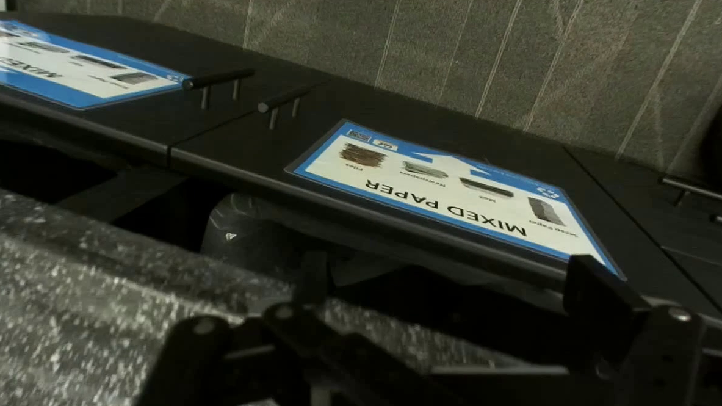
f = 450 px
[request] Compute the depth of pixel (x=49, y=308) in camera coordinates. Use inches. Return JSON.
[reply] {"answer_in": 8.1}
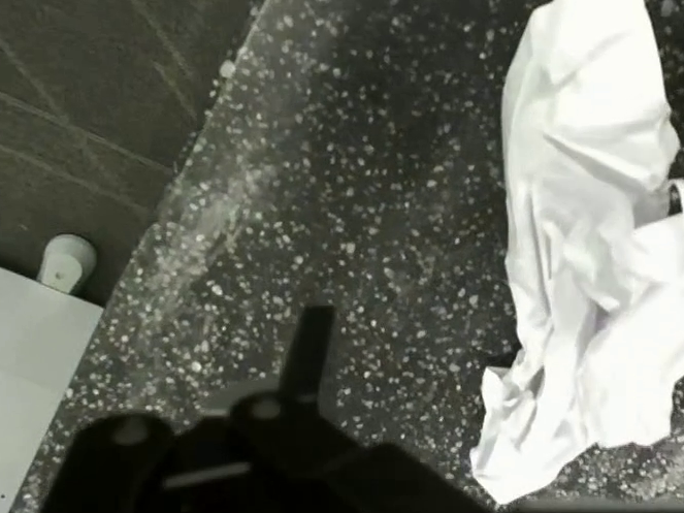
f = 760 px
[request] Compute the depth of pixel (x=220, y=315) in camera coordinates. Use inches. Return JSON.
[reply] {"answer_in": 9.4}
